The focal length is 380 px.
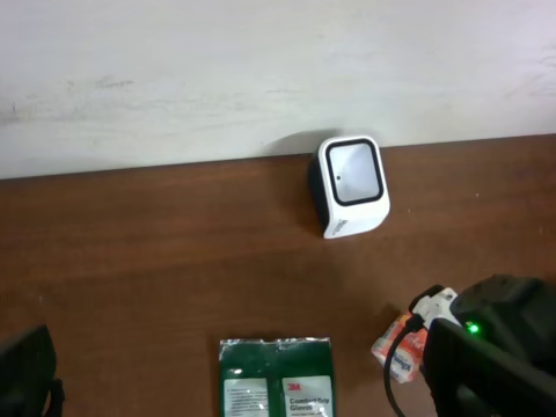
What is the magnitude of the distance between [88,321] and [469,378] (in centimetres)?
45.7

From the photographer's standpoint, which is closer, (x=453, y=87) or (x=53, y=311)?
(x=53, y=311)

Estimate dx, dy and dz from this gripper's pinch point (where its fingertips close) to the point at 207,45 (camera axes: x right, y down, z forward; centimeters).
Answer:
(-5.9, -19.2, 26.4)

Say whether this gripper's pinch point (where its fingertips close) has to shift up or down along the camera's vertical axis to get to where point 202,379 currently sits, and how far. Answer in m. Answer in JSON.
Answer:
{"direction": "down", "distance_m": 0.169}

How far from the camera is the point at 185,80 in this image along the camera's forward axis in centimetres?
39.5

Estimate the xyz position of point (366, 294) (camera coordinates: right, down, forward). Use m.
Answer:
(0.119, 0.118, 0.526)

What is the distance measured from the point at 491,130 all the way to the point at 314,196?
0.34 m

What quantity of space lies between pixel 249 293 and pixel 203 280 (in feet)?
0.21

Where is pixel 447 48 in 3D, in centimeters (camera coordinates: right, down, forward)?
(18.9, -18.0, 43.9)

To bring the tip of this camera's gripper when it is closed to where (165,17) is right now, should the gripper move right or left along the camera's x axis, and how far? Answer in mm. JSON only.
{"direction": "left", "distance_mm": 89}

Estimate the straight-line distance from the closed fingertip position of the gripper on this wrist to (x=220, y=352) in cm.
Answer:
39.1

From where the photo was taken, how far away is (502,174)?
66.7cm

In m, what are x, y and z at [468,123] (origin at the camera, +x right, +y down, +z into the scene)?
(0.299, -0.135, 0.623)

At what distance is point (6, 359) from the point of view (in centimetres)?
7.2

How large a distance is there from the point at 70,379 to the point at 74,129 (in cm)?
29.1

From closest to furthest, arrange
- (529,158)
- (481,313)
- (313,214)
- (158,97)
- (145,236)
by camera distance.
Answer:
(481,313) → (158,97) → (145,236) → (313,214) → (529,158)

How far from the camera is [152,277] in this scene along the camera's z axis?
47.4 cm

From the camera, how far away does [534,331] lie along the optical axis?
28.5 cm

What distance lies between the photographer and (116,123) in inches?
17.09

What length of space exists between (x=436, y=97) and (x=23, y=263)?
58.6 cm

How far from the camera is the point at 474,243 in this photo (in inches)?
23.53

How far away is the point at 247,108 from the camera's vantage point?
0.46 meters

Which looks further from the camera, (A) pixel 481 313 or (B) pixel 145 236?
(B) pixel 145 236

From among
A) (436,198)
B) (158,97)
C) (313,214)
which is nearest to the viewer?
(158,97)

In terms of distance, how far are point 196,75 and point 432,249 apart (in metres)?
0.42

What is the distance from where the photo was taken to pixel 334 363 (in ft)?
1.57
